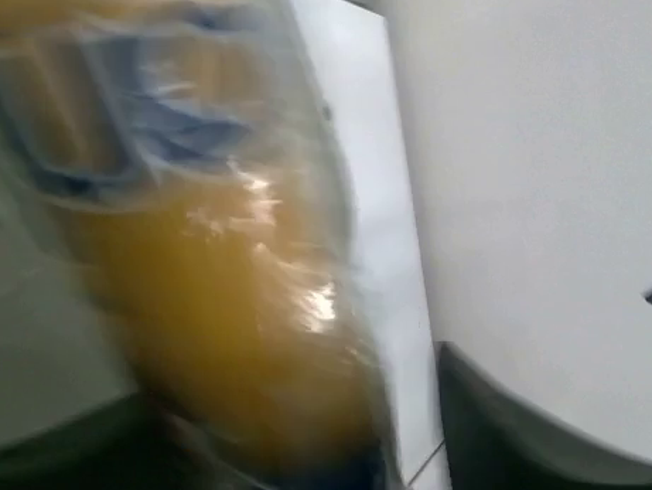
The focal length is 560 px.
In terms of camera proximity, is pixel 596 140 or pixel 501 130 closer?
pixel 596 140

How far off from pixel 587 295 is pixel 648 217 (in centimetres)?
13.8

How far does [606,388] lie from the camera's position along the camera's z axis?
0.809m

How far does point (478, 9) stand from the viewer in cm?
82.5

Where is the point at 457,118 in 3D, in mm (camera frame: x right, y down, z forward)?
(204, -195, 867)

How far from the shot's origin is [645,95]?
0.727m

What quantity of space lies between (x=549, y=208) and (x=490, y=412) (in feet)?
2.589

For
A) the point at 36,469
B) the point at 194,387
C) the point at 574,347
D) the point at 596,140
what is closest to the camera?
the point at 36,469

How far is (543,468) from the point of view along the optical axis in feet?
0.206

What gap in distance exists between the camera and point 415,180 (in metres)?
0.918

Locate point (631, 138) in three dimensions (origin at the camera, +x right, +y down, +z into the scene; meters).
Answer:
(0.415, -0.145, 0.743)

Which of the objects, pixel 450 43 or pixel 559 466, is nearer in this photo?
pixel 559 466

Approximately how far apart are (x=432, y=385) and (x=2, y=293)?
0.761m

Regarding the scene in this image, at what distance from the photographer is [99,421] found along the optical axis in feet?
0.301

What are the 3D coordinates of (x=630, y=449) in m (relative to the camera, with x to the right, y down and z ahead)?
(0.465, 0.312, 0.804)

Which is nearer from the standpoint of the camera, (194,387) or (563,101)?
(194,387)

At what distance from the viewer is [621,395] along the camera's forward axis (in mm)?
798

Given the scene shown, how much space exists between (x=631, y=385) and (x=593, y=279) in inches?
6.66

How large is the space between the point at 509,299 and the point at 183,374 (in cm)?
84.2

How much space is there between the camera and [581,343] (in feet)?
2.684

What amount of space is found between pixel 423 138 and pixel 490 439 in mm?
856

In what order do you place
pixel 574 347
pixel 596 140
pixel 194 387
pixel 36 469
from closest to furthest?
pixel 36 469
pixel 194 387
pixel 596 140
pixel 574 347

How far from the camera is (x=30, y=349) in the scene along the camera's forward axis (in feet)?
0.842
